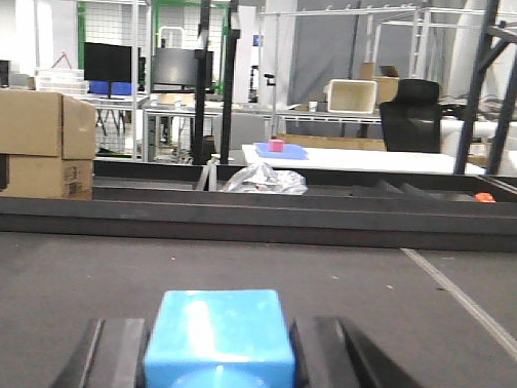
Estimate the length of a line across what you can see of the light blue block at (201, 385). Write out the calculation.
Real size: about 2.7 cm
Edges: (147, 385), (292, 385)
Apparent size = 292 - 147 = 145 px
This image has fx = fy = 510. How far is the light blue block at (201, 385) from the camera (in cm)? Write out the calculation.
Depth = focal length * real size / apparent size = 510 * 2.7 / 145 = 9.5 cm
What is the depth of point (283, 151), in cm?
236.9
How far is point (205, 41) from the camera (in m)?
1.757
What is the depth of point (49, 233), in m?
1.065
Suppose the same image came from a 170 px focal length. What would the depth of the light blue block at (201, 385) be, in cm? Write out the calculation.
Depth = focal length * real size / apparent size = 170 * 2.7 / 145 = 3.2 cm
